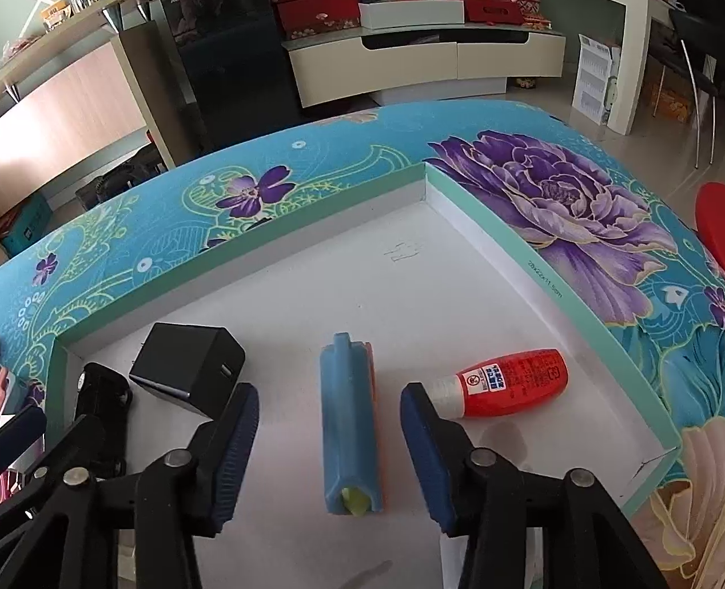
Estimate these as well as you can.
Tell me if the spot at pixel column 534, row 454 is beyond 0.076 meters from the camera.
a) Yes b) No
a
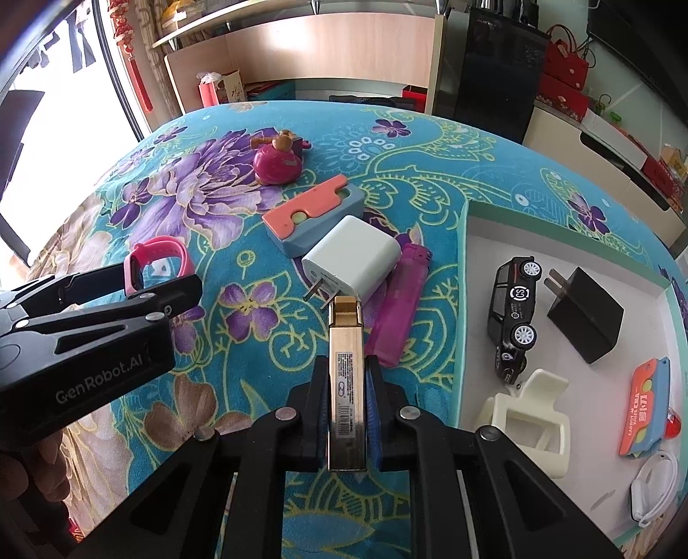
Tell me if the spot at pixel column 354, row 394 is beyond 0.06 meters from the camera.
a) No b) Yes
b
